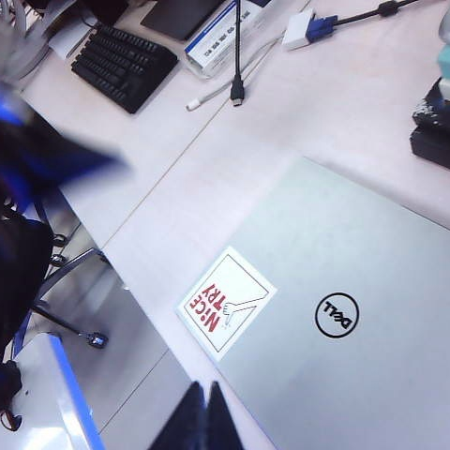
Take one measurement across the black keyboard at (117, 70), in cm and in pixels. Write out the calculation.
Actual size ≈ 13.1 cm
Edges: (102, 92), (142, 38)
Size in pixels = sqrt((142 - 102)^2 + (92 - 38)^2) = 67 px
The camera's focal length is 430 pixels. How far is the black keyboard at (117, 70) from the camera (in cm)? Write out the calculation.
Distance from the camera = focal length * actual size / size in pixels = 430 * 13.1 / 67 = 84.1 cm
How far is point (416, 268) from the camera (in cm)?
35.9
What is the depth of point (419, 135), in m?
0.401
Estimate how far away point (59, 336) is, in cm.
183.1
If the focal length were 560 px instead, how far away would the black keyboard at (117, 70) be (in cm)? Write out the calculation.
Distance from the camera = focal length * actual size / size in pixels = 560 * 13.1 / 67 = 109.5 cm
